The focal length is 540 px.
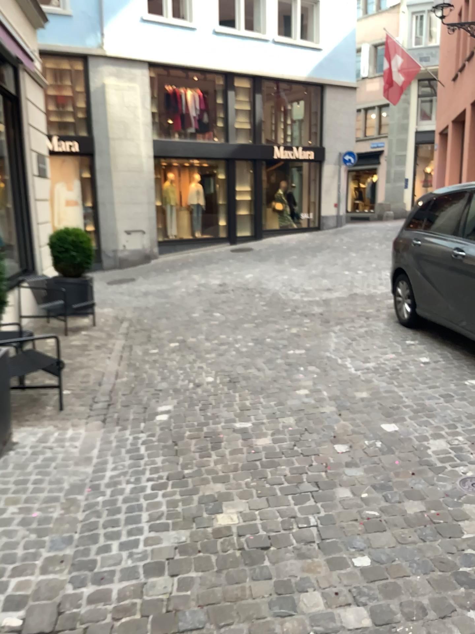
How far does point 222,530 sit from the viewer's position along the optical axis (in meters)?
2.42

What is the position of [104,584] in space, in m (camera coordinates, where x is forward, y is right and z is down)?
(2.13, -0.53, 1.09)

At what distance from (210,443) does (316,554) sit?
127 centimetres

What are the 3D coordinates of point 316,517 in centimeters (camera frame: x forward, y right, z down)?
(246, 37, 95)

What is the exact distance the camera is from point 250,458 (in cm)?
311

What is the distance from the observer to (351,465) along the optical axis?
2.92 metres

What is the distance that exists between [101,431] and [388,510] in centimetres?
203

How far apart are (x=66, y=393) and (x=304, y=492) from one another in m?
2.53

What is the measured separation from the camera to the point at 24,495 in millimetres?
2850

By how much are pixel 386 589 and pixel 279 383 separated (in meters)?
2.42

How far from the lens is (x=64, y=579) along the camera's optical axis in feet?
7.15

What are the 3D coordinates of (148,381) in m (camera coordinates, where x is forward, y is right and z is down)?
(4.66, -0.77, 0.62)

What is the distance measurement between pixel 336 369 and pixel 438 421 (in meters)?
1.28

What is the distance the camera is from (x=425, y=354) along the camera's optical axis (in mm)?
4812

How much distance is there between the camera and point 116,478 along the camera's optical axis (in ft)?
9.78

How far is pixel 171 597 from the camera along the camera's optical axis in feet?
6.68

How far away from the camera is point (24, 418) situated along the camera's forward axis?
12.9ft
